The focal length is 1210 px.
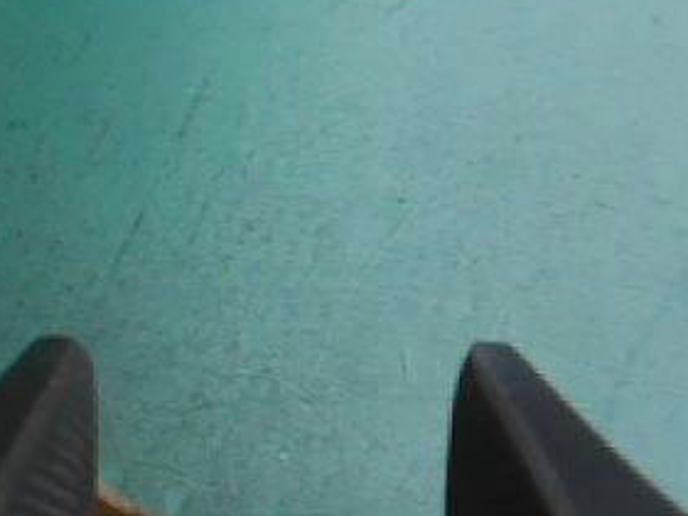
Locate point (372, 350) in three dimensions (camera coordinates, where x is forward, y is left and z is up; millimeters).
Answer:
(398, -9, -29)

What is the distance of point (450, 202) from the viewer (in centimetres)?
41.5

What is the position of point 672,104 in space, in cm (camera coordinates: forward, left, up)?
(43.0, -11.4, 5.4)

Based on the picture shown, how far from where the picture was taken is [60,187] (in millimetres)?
410

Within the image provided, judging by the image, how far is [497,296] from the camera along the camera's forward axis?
0.405m

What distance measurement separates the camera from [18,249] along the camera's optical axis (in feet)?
1.320

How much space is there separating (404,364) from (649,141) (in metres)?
0.117

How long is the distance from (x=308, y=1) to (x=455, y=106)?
0.067 meters

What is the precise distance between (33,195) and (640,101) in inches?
8.38

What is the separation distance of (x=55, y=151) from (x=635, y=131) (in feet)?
0.658

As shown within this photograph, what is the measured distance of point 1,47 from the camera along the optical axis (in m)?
0.426

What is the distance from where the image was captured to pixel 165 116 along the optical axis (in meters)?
0.420

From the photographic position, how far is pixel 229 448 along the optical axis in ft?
1.265

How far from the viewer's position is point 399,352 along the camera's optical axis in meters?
0.398

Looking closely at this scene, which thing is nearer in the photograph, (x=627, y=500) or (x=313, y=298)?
(x=627, y=500)

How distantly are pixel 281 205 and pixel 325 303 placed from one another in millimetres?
37

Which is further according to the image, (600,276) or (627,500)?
(600,276)

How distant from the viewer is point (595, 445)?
0.336ft

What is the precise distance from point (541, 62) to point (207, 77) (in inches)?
4.69

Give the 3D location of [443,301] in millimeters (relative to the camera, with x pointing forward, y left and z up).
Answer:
(404, -32, -14)
